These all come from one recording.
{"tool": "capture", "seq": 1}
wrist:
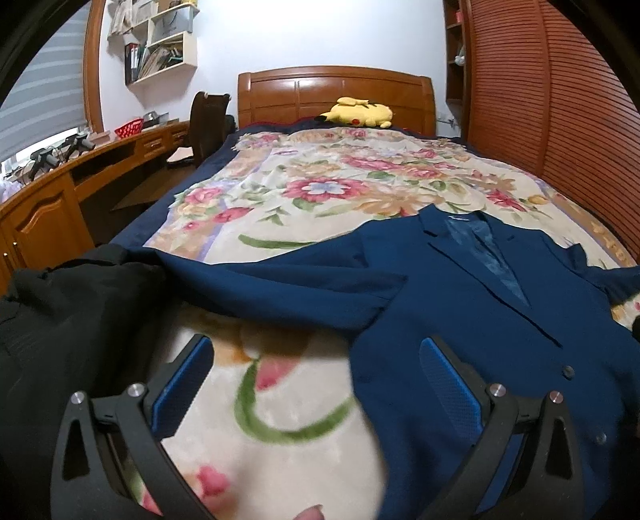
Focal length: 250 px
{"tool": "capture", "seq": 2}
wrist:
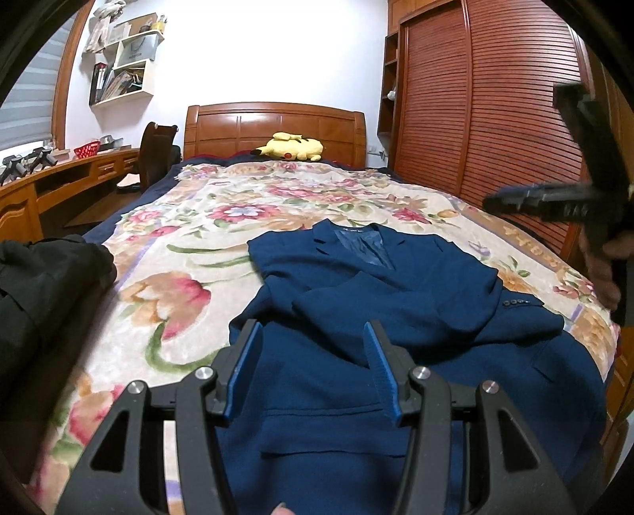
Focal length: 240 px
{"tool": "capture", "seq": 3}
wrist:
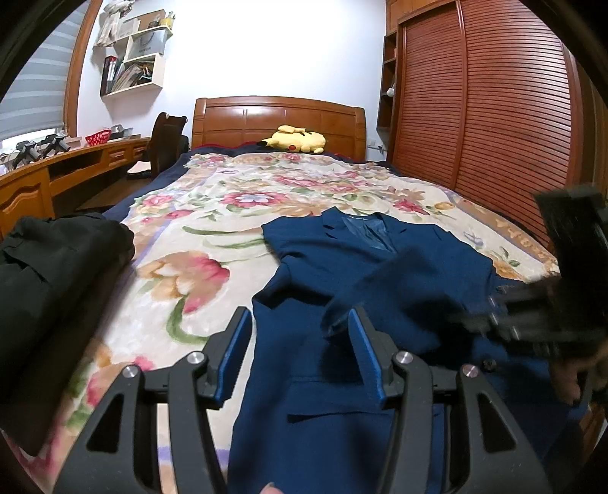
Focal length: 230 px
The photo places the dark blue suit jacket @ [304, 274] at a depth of 11.6 in.
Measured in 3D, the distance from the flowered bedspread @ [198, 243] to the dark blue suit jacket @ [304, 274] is 9.2 in.
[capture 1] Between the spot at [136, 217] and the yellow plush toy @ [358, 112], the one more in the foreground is the spot at [136, 217].
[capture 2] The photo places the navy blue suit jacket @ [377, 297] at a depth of 11.7 in.
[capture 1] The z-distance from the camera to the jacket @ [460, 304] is 9.6 in.
